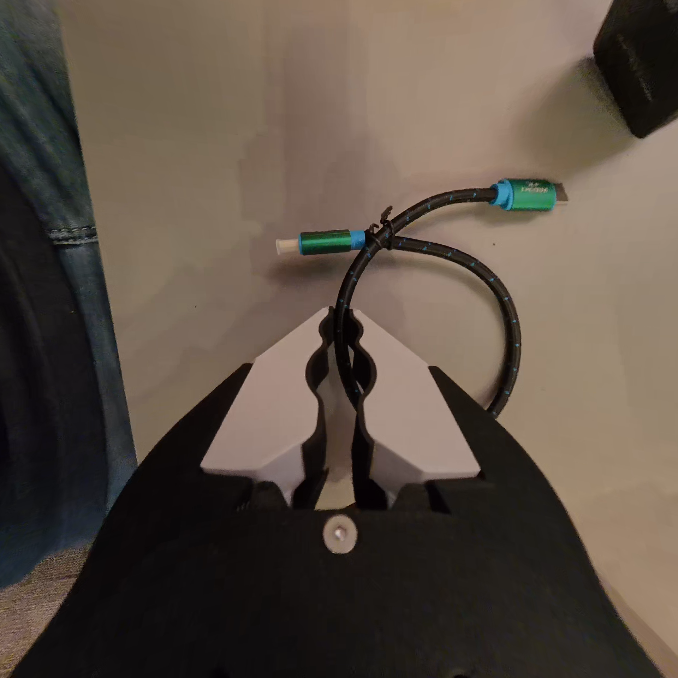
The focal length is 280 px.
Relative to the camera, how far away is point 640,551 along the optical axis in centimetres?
16.3

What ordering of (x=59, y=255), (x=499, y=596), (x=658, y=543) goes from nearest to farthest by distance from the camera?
(x=499, y=596) → (x=658, y=543) → (x=59, y=255)

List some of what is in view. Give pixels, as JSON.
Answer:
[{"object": "black tie", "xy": [380, 231]}]

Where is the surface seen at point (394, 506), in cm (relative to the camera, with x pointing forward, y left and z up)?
(5.7, -1.1, -3.4)

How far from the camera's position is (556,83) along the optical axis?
0.535 ft

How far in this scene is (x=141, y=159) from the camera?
6.61 inches

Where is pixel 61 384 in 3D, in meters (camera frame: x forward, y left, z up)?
(0.188, 0.183, -0.030)

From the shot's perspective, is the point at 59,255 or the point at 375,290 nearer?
the point at 375,290

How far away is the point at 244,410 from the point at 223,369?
10.1 cm

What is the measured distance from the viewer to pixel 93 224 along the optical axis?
0.673 ft

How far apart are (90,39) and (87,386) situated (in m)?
0.214

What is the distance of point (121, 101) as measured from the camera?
0.168 m

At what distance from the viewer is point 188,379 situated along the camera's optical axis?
16.9cm

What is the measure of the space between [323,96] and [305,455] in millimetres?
196

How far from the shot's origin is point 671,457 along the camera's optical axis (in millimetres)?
163

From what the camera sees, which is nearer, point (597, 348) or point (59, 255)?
point (597, 348)

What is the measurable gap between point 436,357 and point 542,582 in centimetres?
12.7

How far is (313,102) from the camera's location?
16.6 cm
